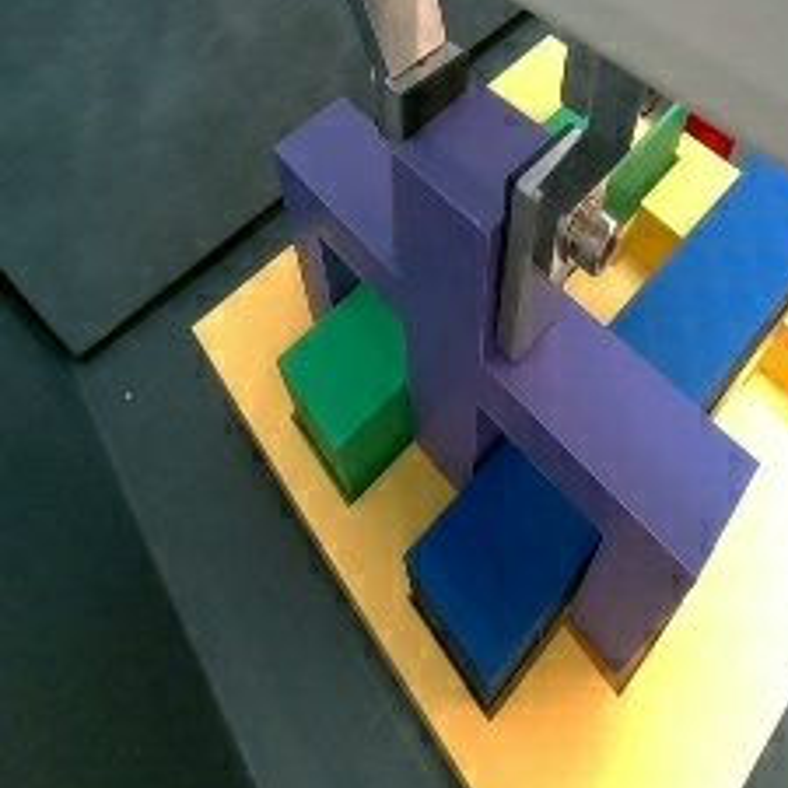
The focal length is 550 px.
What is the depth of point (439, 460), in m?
0.199
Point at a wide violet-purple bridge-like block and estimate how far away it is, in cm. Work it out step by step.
Pixel: (422, 222)
Edge pixels: (333, 104), (702, 558)
Size in the image = sqrt((702 - 333)**2 + (558 - 104)**2) = 585 px
Physical size ~ 15.6 cm
Depth = focal length * physical size / size in the image = 550 * 15.6 / 585 = 14.7 cm
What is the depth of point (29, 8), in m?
0.273
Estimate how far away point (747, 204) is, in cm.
21.4
